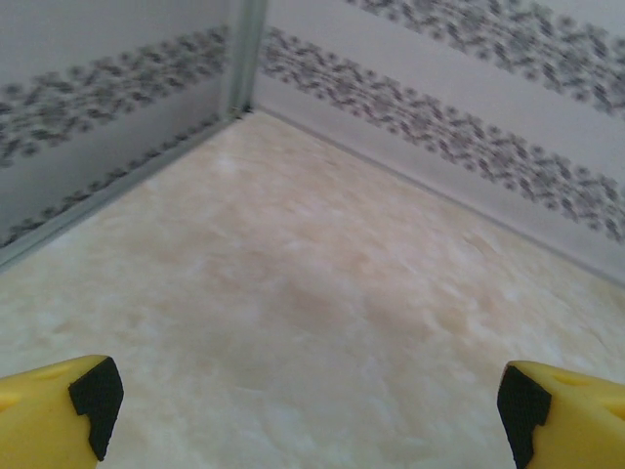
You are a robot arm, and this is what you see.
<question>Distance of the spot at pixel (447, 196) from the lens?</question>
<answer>Roughly 56.7 centimetres.</answer>
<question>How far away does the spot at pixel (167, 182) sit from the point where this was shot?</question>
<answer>The depth is 42.4 centimetres.</answer>
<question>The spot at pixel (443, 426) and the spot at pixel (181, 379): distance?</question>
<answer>roughly 20.9 centimetres</answer>
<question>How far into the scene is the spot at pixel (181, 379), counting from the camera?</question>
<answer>It's about 28.1 centimetres away.</answer>
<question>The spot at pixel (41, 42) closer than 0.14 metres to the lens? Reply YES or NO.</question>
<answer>NO.</answer>
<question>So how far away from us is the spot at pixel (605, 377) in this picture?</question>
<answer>I'd estimate 38.4 centimetres.</answer>
